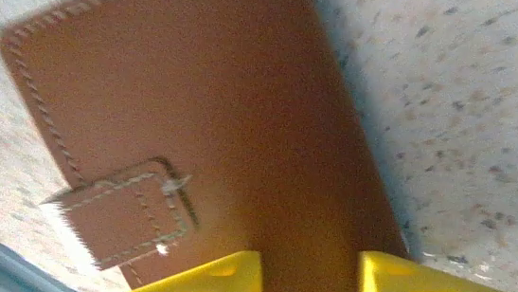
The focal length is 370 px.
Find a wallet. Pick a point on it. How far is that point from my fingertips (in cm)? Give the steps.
Where the fingertips would meet: pixel (309, 269), depth ~ 9.3 cm
Wallet: pixel (186, 97), depth ~ 8.8 cm
Forward = object depth - fingertip depth = 8.8 - 9.3 = -0.5 cm
Right of the fingertips ~ -3.0 cm
Down from the fingertips ~ -4.3 cm
Total distance = sqrt(forward**2 + right**2 + down**2) = sqrt((-0.5)**2 + (-3.0)**2 + (-4.3)**2) = 5.3 cm
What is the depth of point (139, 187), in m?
0.090
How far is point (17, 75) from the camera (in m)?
0.085
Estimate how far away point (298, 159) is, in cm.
9.3
